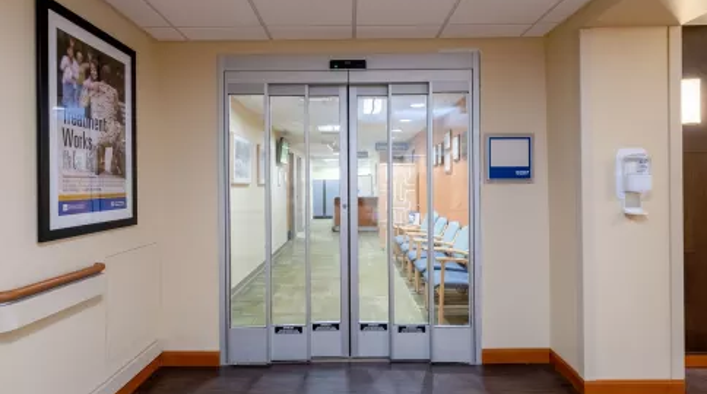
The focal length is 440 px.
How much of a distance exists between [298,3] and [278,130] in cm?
135

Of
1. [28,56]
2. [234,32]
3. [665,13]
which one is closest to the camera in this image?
[28,56]

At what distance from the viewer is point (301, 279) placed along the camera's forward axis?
4269mm

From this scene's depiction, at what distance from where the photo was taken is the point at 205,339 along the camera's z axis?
4.12 meters

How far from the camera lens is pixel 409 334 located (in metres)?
4.19

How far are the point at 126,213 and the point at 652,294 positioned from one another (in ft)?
13.6

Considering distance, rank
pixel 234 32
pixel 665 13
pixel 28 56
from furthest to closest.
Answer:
pixel 234 32, pixel 665 13, pixel 28 56

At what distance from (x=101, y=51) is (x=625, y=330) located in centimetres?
447

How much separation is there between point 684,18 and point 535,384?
3066mm

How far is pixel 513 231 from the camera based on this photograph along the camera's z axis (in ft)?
13.6

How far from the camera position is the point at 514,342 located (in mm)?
4160

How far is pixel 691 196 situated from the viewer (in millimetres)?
4019

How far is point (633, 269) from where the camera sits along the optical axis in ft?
11.4

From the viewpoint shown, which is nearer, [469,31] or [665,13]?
[665,13]

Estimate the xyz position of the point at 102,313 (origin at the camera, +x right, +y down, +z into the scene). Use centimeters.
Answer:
(-182, 84, 315)

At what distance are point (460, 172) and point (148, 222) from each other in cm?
291

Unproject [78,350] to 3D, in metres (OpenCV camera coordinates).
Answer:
(-1.82, 1.02, 2.86)

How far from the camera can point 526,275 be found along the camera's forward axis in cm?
415

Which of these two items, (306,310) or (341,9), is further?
(306,310)

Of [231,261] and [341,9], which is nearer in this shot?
[341,9]

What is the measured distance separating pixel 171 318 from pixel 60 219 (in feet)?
5.94

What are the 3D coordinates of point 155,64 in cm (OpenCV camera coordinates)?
(-185, -124, 401)

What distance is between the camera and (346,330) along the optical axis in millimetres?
4217
